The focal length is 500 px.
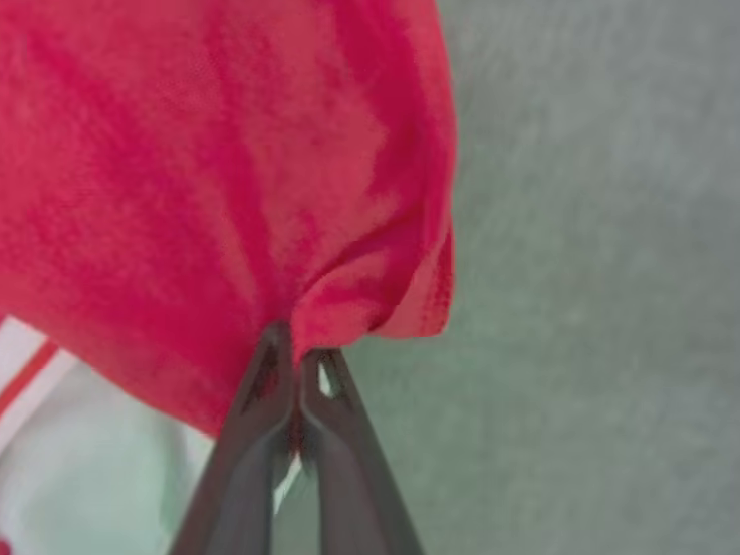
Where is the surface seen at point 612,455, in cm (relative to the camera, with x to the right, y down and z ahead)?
(6.5, 4.8, 15.0)

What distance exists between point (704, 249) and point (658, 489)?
68 mm

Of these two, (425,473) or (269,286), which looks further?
(425,473)

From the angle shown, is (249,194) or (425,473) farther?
(425,473)

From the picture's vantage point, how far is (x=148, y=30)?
0.321 feet

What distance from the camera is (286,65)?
104 millimetres

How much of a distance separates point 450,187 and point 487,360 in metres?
0.050

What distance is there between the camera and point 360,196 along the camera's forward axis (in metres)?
0.111

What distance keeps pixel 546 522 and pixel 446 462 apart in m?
0.036

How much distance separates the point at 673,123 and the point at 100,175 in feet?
0.435

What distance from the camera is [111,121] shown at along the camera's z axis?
3.92 inches

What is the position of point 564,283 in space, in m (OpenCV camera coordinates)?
(0.047, 0.001, 0.133)

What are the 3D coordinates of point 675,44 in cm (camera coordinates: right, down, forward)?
(6.9, -5.4, 12.2)

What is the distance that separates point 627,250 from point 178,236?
0.108 meters

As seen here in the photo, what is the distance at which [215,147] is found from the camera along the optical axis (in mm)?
105

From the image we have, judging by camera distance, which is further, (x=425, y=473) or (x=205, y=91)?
(x=425, y=473)

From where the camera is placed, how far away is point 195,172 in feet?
0.344

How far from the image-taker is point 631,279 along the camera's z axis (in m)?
0.135

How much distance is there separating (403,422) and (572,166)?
3.04 inches

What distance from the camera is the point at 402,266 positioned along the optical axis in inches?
4.35

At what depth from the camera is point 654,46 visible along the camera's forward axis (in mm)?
121
